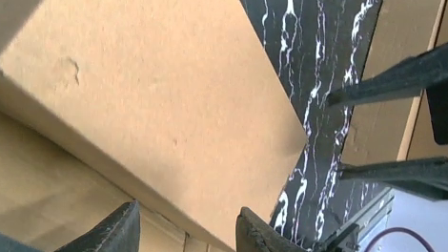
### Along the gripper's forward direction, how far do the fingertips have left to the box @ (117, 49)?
1.1 inches

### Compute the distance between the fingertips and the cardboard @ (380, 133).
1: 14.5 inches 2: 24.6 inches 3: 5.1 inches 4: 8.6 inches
1

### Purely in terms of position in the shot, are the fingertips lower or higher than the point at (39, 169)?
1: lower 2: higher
1

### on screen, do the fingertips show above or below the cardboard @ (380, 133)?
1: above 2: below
2

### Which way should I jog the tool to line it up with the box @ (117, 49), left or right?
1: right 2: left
2

